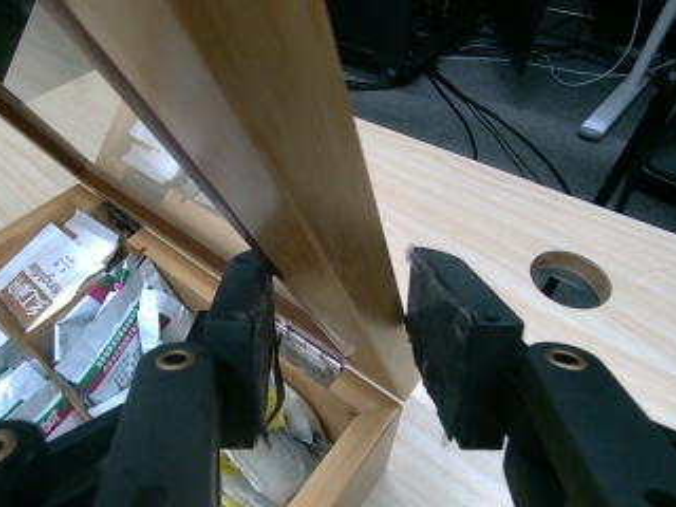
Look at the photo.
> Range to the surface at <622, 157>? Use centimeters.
Around 82.8 centimeters.
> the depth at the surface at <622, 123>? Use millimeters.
Around 1565 millimeters.
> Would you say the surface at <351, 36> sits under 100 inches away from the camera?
Yes.
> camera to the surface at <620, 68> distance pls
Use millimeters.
Around 1782 millimeters.
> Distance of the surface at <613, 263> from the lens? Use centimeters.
Around 33.0 centimeters.
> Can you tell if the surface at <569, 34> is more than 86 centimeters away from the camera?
Yes.
